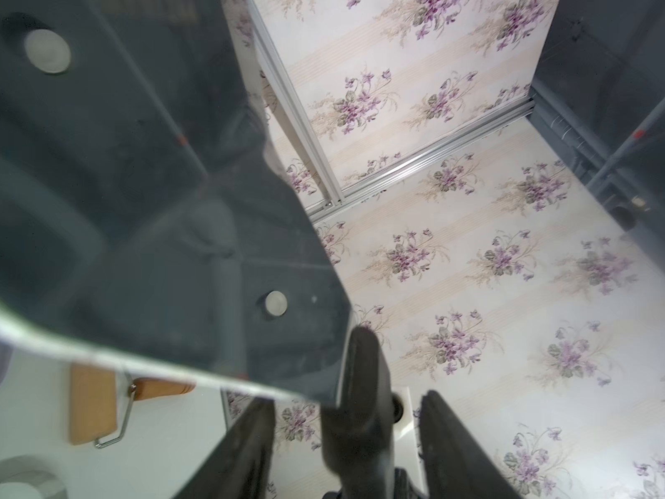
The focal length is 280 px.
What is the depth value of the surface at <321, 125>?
58.0 cm from the camera.

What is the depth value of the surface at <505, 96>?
65.0 cm from the camera.

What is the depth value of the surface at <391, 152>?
68.4 cm from the camera.

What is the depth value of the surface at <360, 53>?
49.0 cm from the camera.

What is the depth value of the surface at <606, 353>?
49.4 cm from the camera.

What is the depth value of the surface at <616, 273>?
52.1 cm from the camera.

